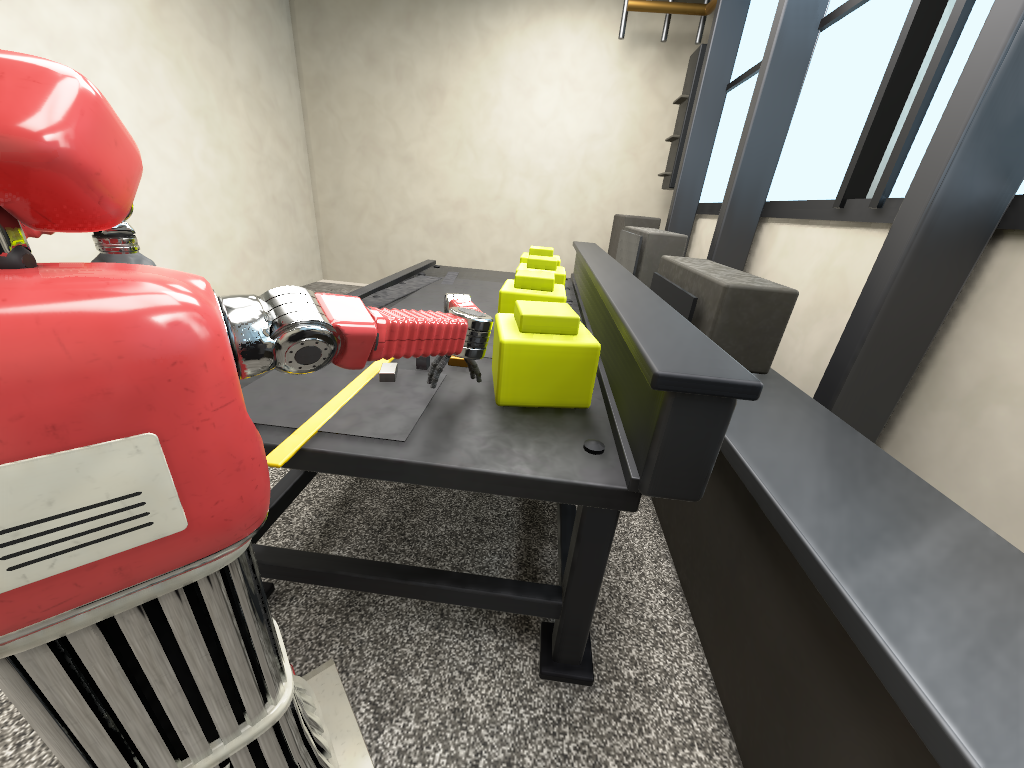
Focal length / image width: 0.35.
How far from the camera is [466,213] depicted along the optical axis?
233.06 inches

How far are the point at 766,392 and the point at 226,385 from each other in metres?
1.845

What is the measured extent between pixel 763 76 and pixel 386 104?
4724 mm

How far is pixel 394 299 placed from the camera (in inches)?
87.84

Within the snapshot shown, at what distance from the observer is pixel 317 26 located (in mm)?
5138

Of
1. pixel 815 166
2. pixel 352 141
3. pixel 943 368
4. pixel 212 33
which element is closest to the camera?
pixel 943 368

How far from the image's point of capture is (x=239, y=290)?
4.774 m

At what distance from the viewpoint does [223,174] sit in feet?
14.292

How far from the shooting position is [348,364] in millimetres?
611

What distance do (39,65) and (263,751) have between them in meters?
0.955

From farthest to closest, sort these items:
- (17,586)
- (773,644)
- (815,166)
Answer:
(815,166)
(773,644)
(17,586)

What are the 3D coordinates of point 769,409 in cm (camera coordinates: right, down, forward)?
(98.9, 9.8, 149.0)

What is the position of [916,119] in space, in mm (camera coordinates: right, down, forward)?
(1985, -1298, 1903)

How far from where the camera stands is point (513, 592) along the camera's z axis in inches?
48.49

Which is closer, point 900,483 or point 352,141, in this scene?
point 900,483

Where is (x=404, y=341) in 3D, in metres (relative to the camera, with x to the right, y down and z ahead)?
(-0.186, -0.073, 0.670)

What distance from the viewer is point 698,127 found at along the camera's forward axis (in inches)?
170.62

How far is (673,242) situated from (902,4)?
158.6cm

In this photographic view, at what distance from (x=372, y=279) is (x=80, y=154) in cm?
660.6

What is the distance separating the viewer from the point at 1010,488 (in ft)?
4.654

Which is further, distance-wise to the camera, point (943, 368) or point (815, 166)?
point (815, 166)

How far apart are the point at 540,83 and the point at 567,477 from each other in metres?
6.009
